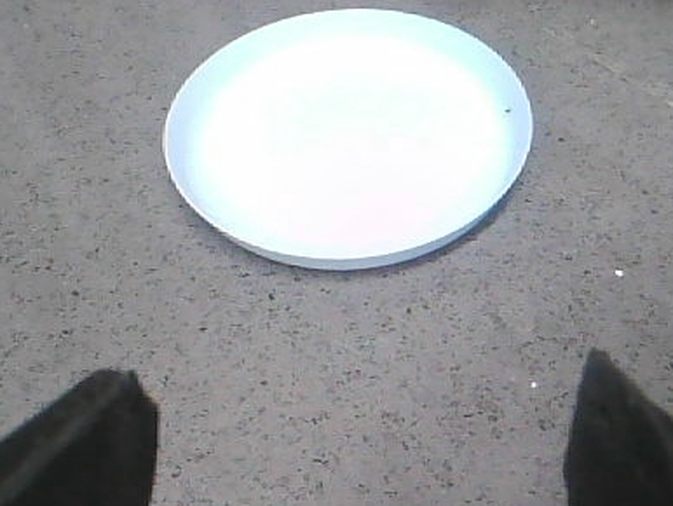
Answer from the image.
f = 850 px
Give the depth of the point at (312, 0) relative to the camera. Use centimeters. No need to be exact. 53 centimeters
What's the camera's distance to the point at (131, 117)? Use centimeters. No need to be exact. 47 centimeters
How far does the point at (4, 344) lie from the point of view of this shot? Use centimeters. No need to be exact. 38 centimeters
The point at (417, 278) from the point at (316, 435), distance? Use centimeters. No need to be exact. 9 centimeters
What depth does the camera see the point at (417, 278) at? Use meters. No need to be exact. 0.38 meters
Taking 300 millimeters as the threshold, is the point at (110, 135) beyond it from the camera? yes
